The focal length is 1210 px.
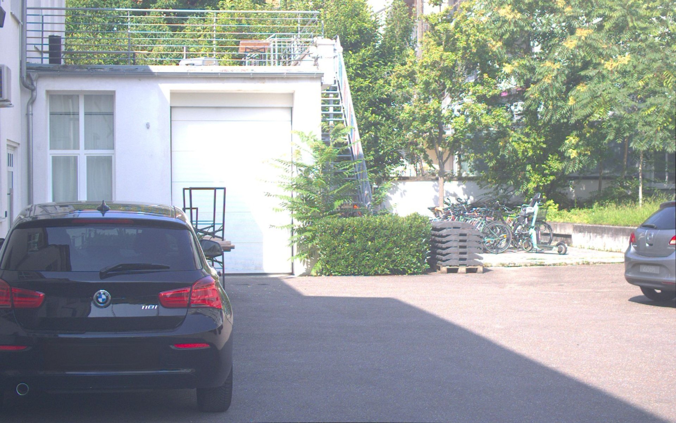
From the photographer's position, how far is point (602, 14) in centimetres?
3167

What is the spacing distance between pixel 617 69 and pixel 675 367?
1997 centimetres

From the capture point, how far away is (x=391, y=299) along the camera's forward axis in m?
17.1

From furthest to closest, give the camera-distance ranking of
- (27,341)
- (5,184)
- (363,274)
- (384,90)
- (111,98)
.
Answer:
(384,90) → (111,98) → (363,274) → (5,184) → (27,341)

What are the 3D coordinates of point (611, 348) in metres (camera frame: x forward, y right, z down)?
(11.90, 2.72, 1.39)

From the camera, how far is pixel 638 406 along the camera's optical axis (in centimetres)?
885

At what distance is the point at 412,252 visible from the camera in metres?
22.0

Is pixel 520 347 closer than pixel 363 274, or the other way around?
pixel 520 347

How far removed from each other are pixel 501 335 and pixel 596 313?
8.62 feet

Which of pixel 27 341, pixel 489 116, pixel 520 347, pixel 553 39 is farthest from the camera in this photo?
pixel 553 39

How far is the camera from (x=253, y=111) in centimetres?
2435

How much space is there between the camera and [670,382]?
388 inches

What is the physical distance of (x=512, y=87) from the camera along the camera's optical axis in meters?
34.4

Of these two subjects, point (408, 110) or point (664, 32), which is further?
point (408, 110)

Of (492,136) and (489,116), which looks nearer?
(489,116)

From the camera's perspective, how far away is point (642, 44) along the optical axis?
98.9 feet

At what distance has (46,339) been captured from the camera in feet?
24.4

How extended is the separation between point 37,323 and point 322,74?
54.5ft

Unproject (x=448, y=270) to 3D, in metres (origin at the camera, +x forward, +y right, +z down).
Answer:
(23.06, 2.15, 1.20)

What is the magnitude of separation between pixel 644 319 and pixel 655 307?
63.8 inches

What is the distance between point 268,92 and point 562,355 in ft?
44.7

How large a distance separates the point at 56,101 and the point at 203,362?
654 inches

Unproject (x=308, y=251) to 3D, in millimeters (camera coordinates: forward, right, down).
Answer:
(23828, -543, 860)
